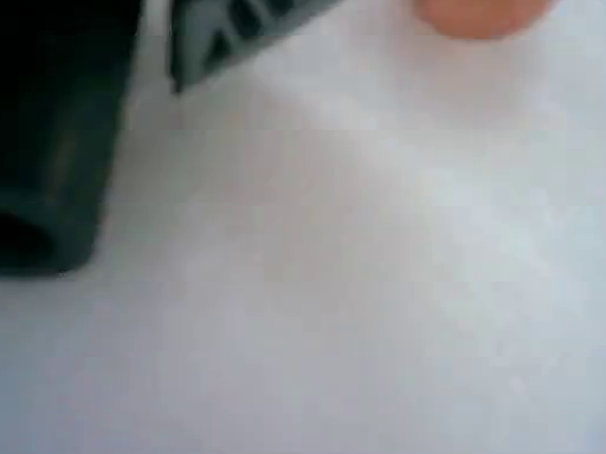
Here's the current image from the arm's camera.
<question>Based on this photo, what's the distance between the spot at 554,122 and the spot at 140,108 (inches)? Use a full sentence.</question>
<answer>The straight-line distance between the spot at 554,122 and the spot at 140,108 is 4 inches.</answer>
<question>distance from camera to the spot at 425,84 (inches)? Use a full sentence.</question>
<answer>The spot at 425,84 is at a depth of 5 inches.</answer>
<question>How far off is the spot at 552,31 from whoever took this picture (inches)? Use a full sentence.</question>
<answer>Relative to the camera, the spot at 552,31 sits at a depth of 5 inches.</answer>
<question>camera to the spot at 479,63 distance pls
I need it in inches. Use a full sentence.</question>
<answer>Looking through the camera, the spot at 479,63 is about 5 inches away.</answer>
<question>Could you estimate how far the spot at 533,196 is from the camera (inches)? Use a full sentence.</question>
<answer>The range from the camera to the spot at 533,196 is 5 inches.</answer>
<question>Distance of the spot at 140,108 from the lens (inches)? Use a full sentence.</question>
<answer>The spot at 140,108 is at a depth of 5 inches.</answer>
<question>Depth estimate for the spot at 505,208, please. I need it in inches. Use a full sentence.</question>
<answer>From the lens, the spot at 505,208 is about 5 inches away.</answer>
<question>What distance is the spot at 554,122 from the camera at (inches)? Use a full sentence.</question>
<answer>Seen from the camera, the spot at 554,122 lies at a depth of 5 inches.</answer>
